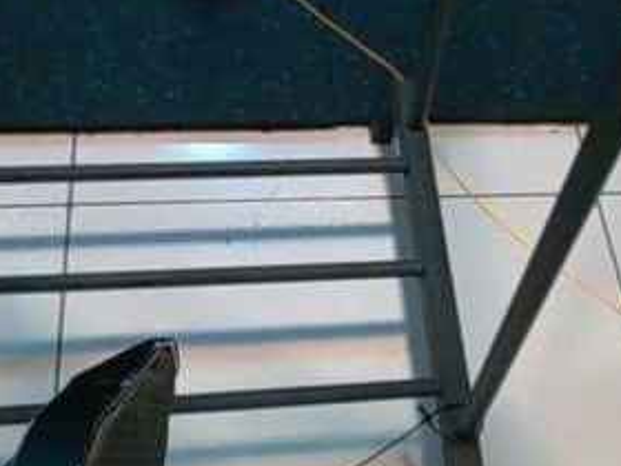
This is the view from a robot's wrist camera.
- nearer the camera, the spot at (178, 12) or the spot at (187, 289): The spot at (187, 289).
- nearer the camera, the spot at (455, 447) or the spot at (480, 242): The spot at (455, 447).
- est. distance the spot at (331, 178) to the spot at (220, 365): 0.23 m.
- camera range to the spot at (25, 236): 0.89 m.
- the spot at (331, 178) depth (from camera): 0.95 m.
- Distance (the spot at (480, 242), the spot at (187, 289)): 0.30 m.
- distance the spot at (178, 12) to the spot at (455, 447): 0.63 m.
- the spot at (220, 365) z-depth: 0.83 m.
